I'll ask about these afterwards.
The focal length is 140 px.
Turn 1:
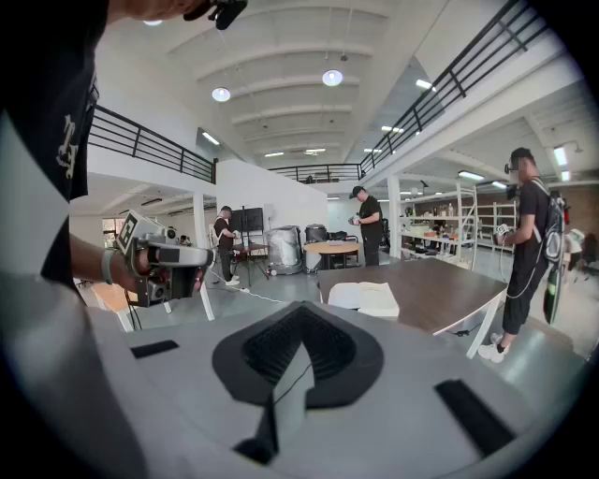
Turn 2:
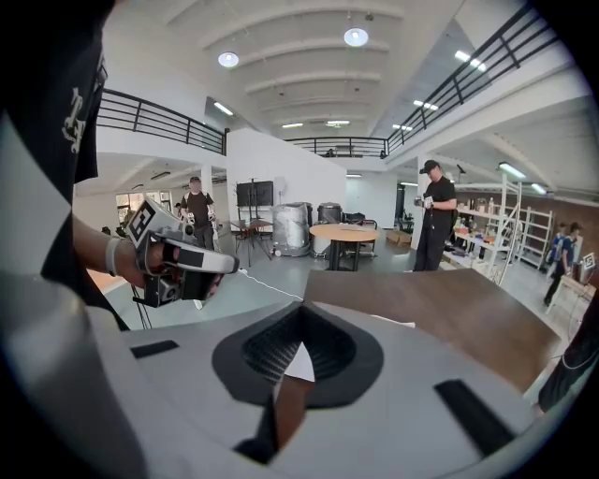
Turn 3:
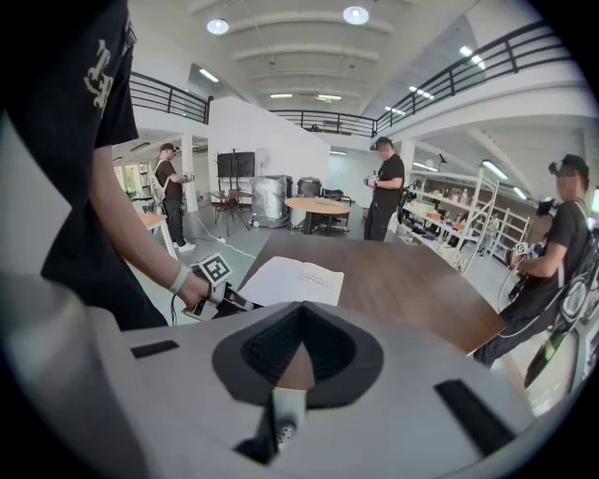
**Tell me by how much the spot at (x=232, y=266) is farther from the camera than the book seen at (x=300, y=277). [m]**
Measured from the camera, the spot at (x=232, y=266) sits behind the book seen at (x=300, y=277) by 1.23 m.

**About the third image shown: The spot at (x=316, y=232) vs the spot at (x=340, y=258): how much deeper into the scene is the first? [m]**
Measured from the camera, the spot at (x=316, y=232) sits behind the spot at (x=340, y=258) by 2.14 m.

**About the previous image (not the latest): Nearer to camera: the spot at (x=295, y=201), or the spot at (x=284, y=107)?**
The spot at (x=295, y=201) and the spot at (x=284, y=107) differ in depth, and the closer of them is the spot at (x=295, y=201).

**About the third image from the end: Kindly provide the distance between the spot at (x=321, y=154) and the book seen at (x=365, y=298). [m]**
A string stretched from the spot at (x=321, y=154) to the book seen at (x=365, y=298) would measure 9.46 m.

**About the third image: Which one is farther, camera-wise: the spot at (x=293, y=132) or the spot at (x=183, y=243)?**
Seen from the camera, of the spot at (x=293, y=132) and the spot at (x=183, y=243) the further one is the spot at (x=293, y=132).

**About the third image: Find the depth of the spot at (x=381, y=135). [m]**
The photo places the spot at (x=381, y=135) at a depth of 3.58 m.

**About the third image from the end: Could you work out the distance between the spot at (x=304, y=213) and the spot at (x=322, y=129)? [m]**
Going straight from the spot at (x=304, y=213) to the spot at (x=322, y=129) covers 5.04 m.

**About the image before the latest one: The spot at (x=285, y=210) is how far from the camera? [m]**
Measured from the camera, the spot at (x=285, y=210) is 2.67 m away.

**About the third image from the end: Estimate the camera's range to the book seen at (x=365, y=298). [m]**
Seen from the camera, the book seen at (x=365, y=298) lies at a depth of 0.63 m.

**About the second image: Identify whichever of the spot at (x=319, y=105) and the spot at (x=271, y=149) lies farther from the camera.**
For the spot at (x=319, y=105) versus the spot at (x=271, y=149), the deeper object is the spot at (x=319, y=105).

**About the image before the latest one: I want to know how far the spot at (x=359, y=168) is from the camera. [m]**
The range from the camera to the spot at (x=359, y=168) is 4.75 m.

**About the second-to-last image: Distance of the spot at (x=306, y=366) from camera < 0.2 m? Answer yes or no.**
No

